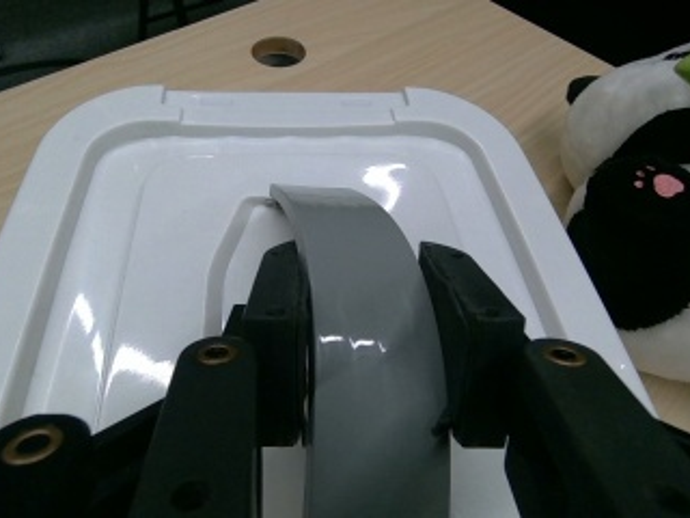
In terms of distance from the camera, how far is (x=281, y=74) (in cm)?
40.6

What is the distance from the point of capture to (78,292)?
0.397ft

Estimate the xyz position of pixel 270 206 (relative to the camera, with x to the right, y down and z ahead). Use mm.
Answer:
(-24, -17, 149)

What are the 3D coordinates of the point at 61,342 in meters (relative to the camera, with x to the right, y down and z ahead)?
(-0.069, 0.020, 0.111)

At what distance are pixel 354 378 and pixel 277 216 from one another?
0.080m

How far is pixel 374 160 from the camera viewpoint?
0.552ft

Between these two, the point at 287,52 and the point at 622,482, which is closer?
the point at 622,482

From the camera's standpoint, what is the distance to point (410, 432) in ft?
0.245

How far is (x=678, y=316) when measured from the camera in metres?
0.226

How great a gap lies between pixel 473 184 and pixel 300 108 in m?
0.069

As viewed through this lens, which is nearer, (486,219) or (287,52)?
(486,219)

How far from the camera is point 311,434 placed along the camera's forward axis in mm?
74

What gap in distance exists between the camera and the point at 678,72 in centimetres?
24.1

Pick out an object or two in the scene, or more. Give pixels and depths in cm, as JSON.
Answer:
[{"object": "grey handle", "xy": [354, 314], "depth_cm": 8.1}]

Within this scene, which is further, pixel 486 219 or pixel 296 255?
pixel 486 219

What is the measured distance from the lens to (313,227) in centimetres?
9.3

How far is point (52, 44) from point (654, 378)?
1.772m

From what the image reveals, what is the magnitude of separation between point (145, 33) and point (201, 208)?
1.404 metres
